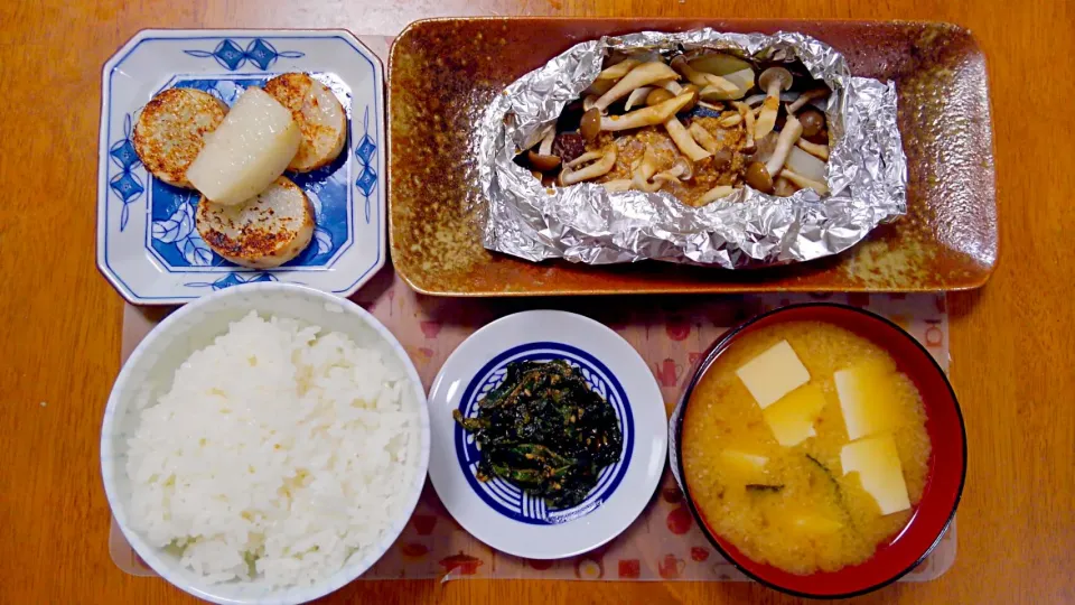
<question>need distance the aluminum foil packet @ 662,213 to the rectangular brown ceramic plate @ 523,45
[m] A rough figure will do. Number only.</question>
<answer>0.09</answer>
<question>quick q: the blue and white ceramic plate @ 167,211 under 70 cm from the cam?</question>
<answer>yes</answer>
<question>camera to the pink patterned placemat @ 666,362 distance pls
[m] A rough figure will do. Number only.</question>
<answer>0.37</answer>
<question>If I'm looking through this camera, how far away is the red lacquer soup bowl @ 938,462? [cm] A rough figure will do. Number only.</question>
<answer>33</answer>
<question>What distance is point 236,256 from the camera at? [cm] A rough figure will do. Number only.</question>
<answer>35</answer>
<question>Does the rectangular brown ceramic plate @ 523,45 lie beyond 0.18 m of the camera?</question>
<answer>yes</answer>
